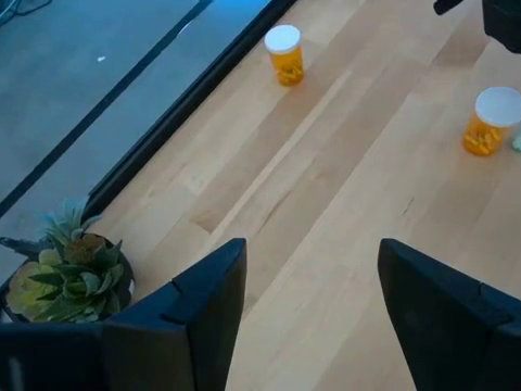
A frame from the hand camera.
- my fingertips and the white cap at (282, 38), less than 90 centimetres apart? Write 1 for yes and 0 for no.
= 1
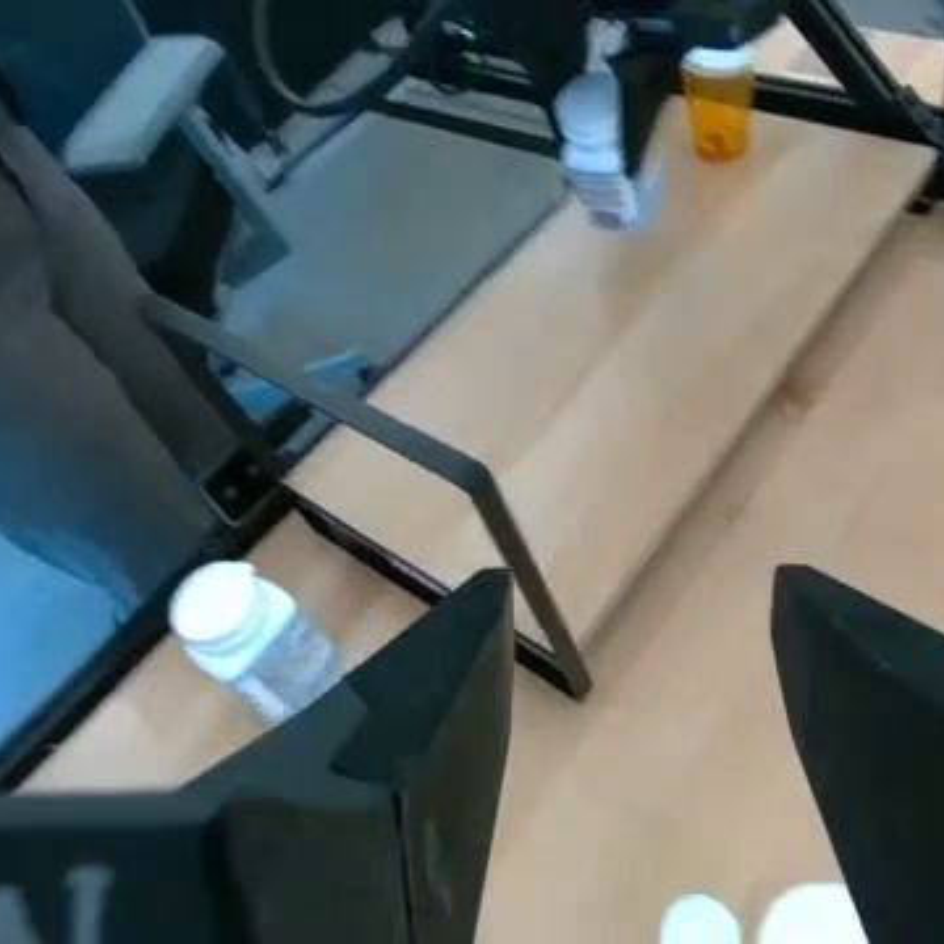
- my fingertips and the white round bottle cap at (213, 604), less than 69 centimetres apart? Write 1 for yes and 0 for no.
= 1
